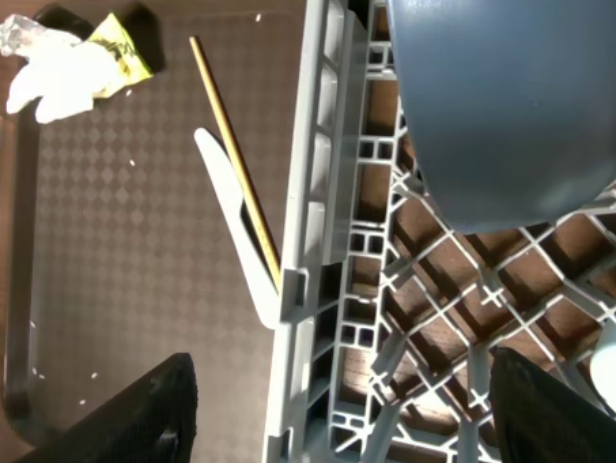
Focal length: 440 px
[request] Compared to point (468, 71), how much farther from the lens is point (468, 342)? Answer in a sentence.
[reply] I'd say 20.8cm.
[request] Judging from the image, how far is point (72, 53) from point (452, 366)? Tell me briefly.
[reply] Roughly 39.0cm.
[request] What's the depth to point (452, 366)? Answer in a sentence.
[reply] I'd say 30.2cm.
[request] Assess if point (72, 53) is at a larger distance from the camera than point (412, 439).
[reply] Yes.
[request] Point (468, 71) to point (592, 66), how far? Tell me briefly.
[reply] About 2.8cm apart.
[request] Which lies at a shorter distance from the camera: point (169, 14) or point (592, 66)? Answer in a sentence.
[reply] It's point (592, 66).
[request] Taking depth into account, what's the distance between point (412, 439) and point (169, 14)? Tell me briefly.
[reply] Just about 38.8cm.
